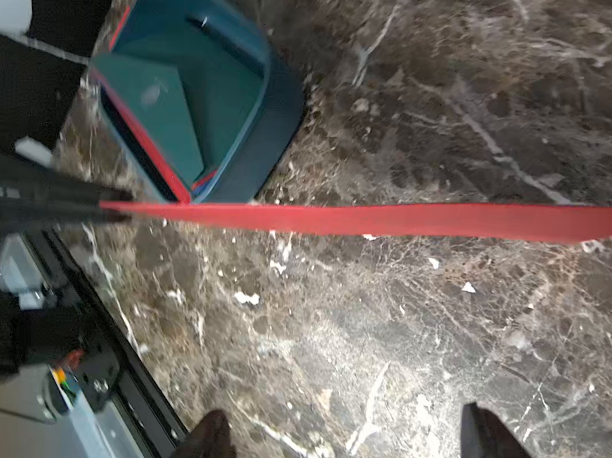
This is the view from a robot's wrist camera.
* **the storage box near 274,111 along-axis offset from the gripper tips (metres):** 0.251
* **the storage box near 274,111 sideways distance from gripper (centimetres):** 5.9 left
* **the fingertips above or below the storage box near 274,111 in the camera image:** below
